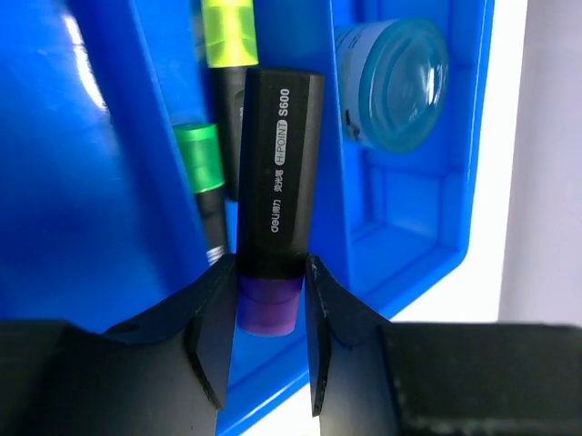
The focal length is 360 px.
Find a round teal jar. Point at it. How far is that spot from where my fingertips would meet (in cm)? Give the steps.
Where the fingertips would meet: pixel (271, 261), depth ≈ 14.9 cm
Round teal jar: pixel (393, 84), depth ≈ 17.0 cm
Ahead = object depth - fingertip depth = 17.0 - 14.9 = 2.1 cm
Right of the fingertips ≈ 5.8 cm
Down from the fingertips ≈ -8.2 cm
Straight-line distance = √(ahead² + right² + down²) = √(2.1² + 5.8² + (-8.2)²) = 10.3 cm
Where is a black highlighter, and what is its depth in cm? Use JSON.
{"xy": [278, 155], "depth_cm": 11.7}
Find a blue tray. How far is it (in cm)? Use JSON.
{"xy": [127, 182], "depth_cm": 17.7}
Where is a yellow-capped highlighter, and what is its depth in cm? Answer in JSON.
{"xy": [227, 32], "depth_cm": 16.5}
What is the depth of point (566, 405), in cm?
3.0
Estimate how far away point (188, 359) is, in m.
0.071
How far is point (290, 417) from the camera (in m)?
0.329
